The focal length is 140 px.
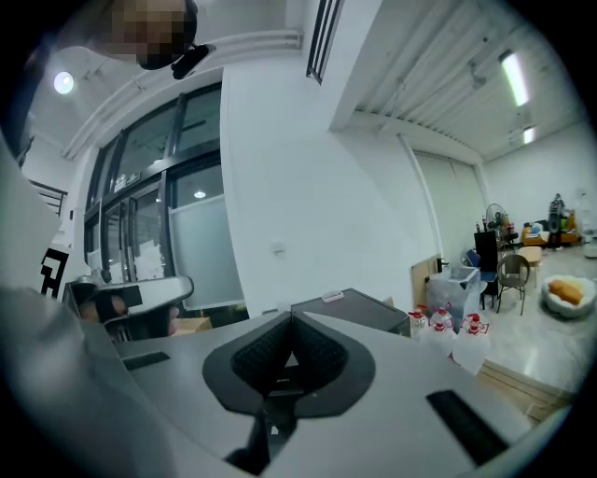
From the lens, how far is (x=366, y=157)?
1.321 m

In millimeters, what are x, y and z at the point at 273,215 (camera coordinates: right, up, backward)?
(-177, 226, -1177)

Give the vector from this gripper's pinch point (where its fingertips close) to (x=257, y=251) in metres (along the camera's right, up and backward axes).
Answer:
(-0.298, -0.028, -1.041)

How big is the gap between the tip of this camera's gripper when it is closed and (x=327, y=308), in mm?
655

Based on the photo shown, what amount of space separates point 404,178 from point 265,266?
1.851 meters

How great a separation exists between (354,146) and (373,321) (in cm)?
165.4

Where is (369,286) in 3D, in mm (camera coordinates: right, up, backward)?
(714, -421, -1216)

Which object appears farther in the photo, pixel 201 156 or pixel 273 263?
pixel 201 156

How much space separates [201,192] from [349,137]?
1829 millimetres

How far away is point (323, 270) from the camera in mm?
1185

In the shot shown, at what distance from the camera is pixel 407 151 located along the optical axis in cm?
141.8

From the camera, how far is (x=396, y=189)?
4.380ft

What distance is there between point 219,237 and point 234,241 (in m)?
0.418

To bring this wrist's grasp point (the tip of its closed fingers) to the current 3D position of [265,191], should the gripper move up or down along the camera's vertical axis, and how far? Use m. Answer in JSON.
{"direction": "up", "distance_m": 0.491}

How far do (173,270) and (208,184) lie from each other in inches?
42.34

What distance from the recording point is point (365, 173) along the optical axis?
1301 mm

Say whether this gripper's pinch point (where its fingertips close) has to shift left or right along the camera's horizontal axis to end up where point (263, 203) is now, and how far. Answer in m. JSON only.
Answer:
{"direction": "left", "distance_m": 0.261}

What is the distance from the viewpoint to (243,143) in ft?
3.920

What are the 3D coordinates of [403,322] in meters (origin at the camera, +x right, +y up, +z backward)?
(0.383, -0.284, -0.384)

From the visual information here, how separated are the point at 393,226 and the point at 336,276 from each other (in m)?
0.815

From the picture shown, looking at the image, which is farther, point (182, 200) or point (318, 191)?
point (182, 200)

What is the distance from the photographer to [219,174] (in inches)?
58.60

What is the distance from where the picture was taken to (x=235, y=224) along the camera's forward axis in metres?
1.135

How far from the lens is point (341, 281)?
1194 mm
